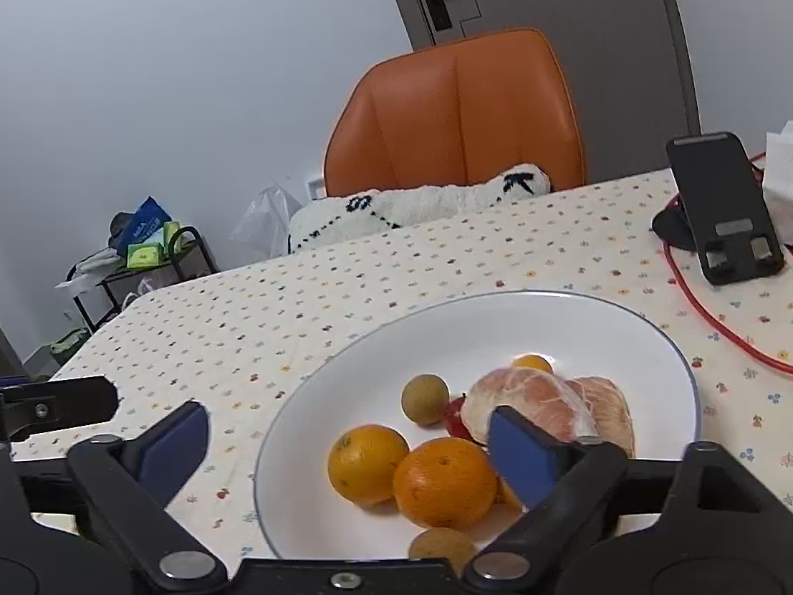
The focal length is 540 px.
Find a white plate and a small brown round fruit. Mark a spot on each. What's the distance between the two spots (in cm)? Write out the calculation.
White plate: pixel (587, 335), depth: about 26.3 cm
Small brown round fruit: pixel (428, 393), depth: about 27.4 cm
Difference across the image: about 9.0 cm
Depth difference = 27.4 - 26.3 = 1.1 cm
Distance = sqrt(difference across the image^2 + depth difference^2) = sqrt(9.0^2 + 1.1^2) = 9.1 cm
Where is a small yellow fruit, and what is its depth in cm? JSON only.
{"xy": [364, 459], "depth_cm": 23.5}
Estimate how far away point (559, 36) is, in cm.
145.8
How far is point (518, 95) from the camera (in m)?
0.724
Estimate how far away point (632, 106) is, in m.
1.505
